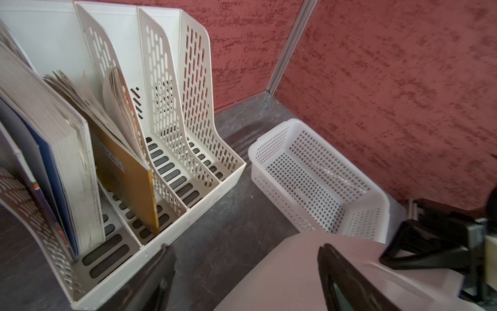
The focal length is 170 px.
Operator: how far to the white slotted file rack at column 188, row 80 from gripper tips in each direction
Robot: 137 mm to the left, 47 mm up and 378 mm forward from the fingertips.
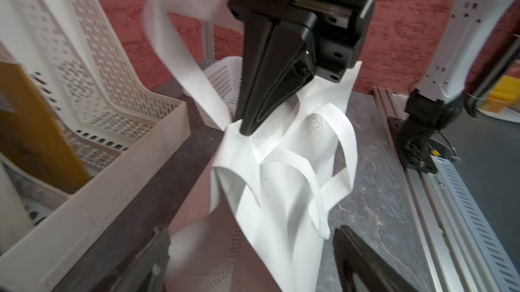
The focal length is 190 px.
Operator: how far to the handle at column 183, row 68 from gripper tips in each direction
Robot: 44 mm to the left, 62 mm up and 67 mm forward from the fingertips.
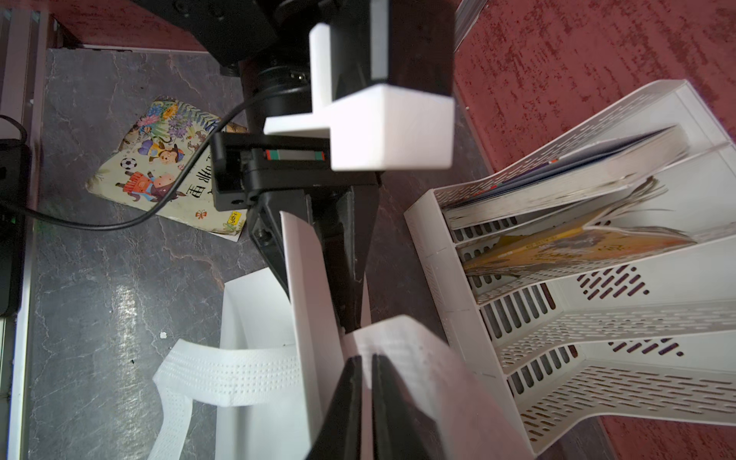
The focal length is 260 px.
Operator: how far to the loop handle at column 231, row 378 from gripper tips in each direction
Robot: 65 mm to the left, 31 mm down and 18 mm forward from the fingertips.
